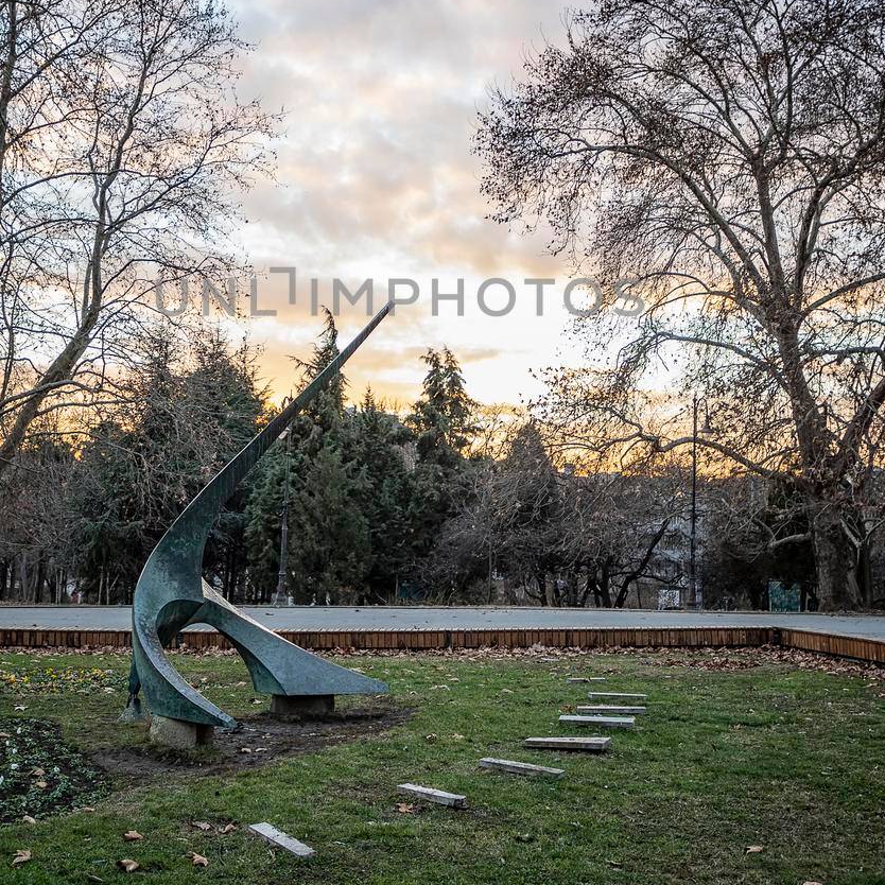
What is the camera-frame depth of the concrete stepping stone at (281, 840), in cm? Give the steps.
Edge pixels: (251, 824), (310, 857)
Real size across the line of sight ≈ 36.3 cm
Apparent size = √((310 - 251)² + (857 - 824)²) = 68 px
Focal length ≈ 1150 px
Distance from the camera = focal length × real size / apparent size = 1150 × 36.3 / 68 = 613.9 cm
